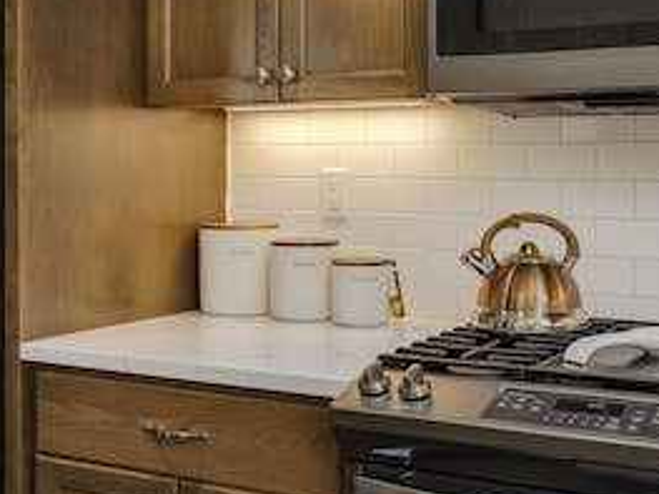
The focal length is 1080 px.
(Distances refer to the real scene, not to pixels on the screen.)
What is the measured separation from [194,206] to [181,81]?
1.16 feet

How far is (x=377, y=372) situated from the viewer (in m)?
1.70

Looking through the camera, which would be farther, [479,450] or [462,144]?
[462,144]

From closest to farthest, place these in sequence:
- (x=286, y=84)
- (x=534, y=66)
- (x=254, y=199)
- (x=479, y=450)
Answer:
(x=479, y=450)
(x=534, y=66)
(x=286, y=84)
(x=254, y=199)

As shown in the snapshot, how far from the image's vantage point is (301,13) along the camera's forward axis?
84.3 inches

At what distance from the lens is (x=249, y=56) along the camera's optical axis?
2.21m

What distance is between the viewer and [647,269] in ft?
7.08

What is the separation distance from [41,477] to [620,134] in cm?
131

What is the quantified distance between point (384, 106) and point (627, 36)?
727 millimetres

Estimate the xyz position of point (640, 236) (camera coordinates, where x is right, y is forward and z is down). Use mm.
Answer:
(626, 2159, -21)

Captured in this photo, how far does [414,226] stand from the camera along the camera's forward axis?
241 centimetres

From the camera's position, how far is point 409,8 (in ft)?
6.61

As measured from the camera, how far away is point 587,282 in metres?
2.22

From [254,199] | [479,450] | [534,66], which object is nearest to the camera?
[479,450]

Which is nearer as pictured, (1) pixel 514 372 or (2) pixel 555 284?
(1) pixel 514 372

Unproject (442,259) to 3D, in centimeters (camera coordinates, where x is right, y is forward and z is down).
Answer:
(25, 238, 3)

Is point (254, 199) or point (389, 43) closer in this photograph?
point (389, 43)

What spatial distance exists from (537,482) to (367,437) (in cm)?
27

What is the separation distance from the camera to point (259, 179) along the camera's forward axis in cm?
260

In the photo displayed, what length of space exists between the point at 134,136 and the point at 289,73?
15.4 inches

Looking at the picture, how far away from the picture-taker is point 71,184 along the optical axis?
7.12 feet

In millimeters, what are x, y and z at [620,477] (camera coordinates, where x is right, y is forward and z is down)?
(390, 1457, 308)

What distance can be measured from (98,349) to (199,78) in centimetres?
61
